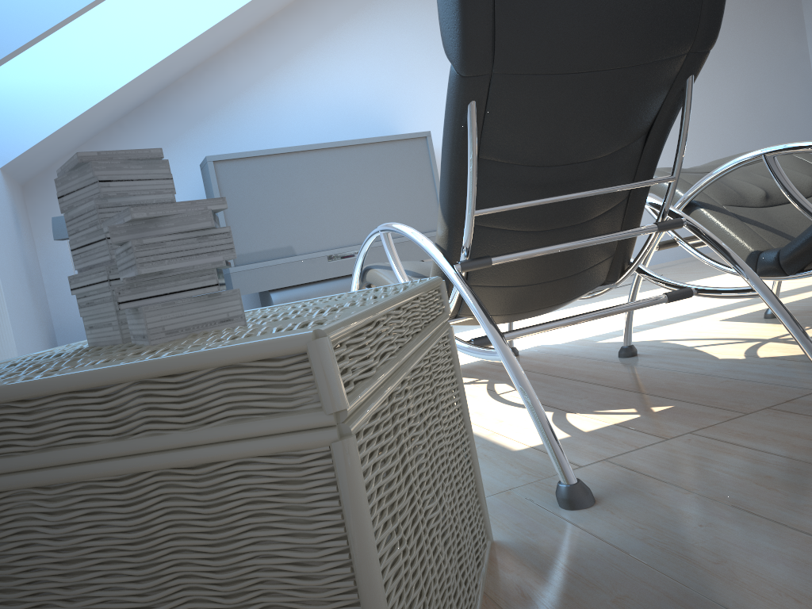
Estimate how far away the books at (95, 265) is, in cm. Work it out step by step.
Edge pixels: (103, 151), (130, 342)
Physical size ≈ 31.2 cm
Apparent size = √((130 − 103)² + (342 − 151)²) = 193 px
Focal length ≈ 700 px
Depth = focal length × physical size ÷ apparent size = 700 × 31.2 ÷ 193 = 113.2 cm
